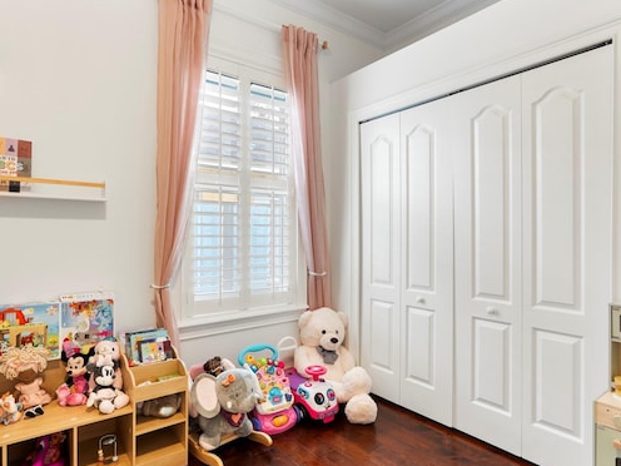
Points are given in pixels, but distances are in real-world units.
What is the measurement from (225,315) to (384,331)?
3.80 ft

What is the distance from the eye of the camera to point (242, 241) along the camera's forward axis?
2715mm

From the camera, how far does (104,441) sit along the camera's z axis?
185 centimetres

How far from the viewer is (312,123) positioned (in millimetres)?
3053

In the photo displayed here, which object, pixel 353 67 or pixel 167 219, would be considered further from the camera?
pixel 353 67

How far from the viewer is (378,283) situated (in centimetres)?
290

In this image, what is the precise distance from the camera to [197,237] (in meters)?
2.50

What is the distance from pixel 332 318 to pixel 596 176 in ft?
6.01

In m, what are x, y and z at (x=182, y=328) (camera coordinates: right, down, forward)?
(-0.83, 0.62, 2.42)

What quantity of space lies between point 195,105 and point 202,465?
2084 mm

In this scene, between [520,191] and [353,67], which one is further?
[353,67]

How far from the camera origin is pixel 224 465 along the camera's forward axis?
6.54 ft

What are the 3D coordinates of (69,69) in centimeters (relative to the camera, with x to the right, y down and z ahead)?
(-132, -89, 207)

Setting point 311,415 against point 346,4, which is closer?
point 311,415

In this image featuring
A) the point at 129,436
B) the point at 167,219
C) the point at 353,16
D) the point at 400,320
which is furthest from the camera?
the point at 353,16

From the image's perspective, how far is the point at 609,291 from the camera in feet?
5.96

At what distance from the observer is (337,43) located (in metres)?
3.33

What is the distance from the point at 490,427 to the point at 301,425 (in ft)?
3.67

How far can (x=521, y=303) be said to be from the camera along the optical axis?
2119 millimetres

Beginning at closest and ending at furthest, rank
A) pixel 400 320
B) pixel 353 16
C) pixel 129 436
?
pixel 129 436, pixel 400 320, pixel 353 16

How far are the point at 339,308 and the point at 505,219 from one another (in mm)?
1460

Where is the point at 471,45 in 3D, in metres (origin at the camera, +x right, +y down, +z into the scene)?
(0.94, -1.10, 2.33)

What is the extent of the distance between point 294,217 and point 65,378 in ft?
5.92
